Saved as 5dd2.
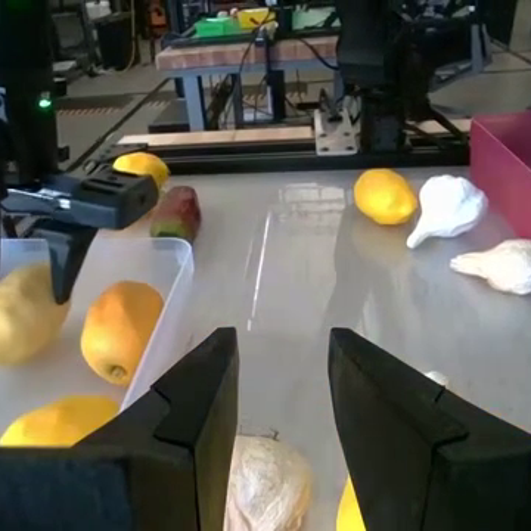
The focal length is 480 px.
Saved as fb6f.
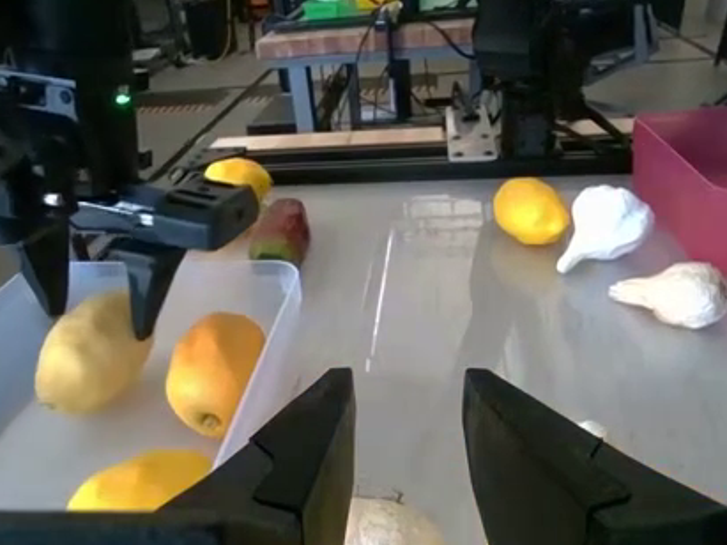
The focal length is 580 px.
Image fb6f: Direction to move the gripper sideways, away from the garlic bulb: left.
